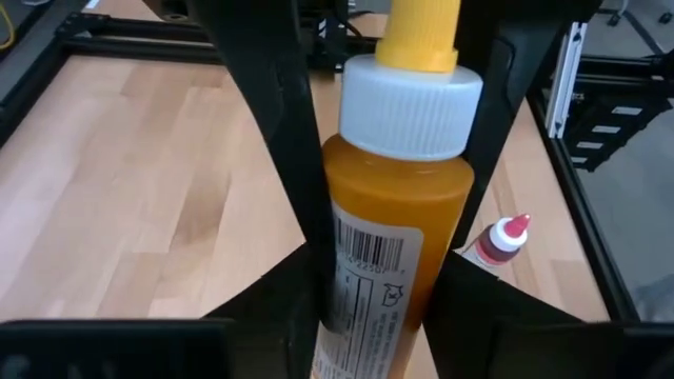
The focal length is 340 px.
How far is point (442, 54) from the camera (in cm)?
6.5
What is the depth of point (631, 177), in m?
1.540
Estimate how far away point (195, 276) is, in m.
0.349
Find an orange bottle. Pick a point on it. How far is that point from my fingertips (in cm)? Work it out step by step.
Where the fingertips would meet: at (371, 252), depth ~ 11.0 cm
Orange bottle: at (398, 173), depth ~ 7.1 cm
Ahead = object depth - fingertip depth = 7.1 - 11.0 = -3.9 cm
Right of the fingertips ~ 0.2 cm
Down from the fingertips ~ -2.3 cm
Straight-line distance = sqrt(ahead**2 + right**2 + down**2) = sqrt((-3.9)**2 + 0.2**2 + (-2.3)**2) = 4.5 cm
